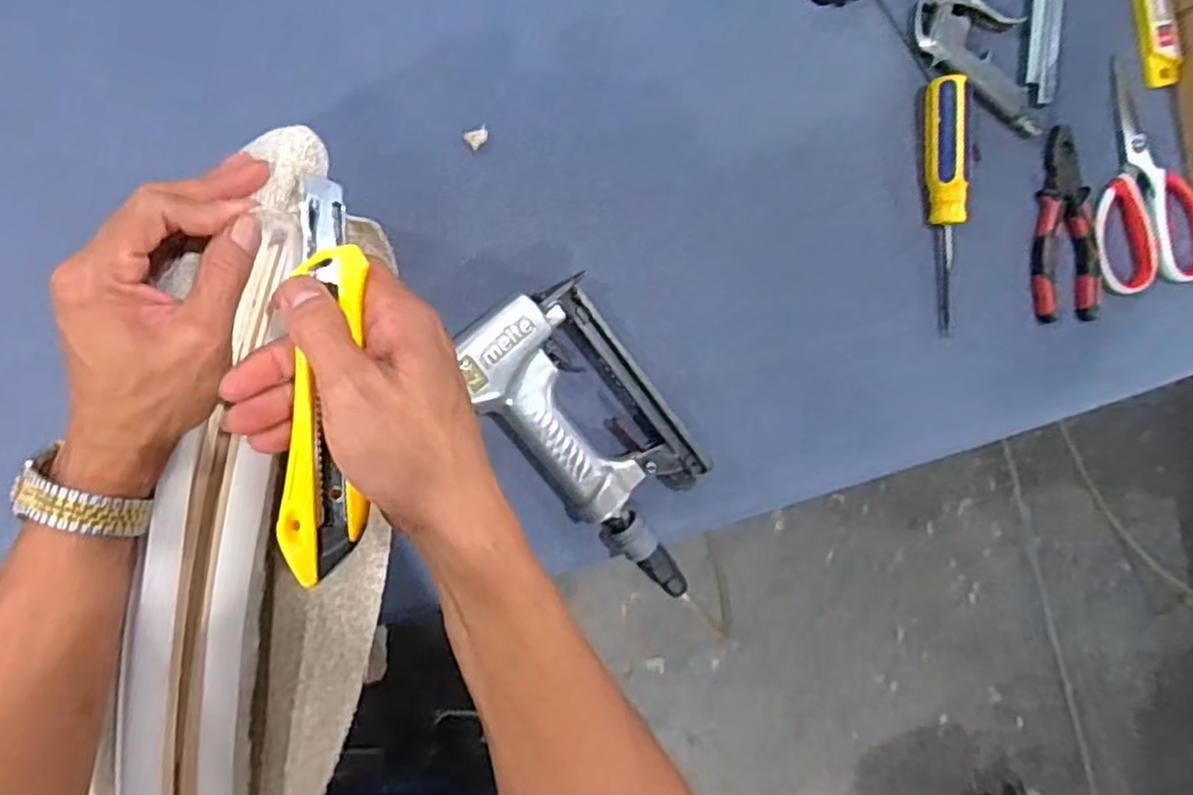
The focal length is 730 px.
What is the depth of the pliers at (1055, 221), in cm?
58.3
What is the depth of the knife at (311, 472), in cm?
30.8
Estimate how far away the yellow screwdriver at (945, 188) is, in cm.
55.9
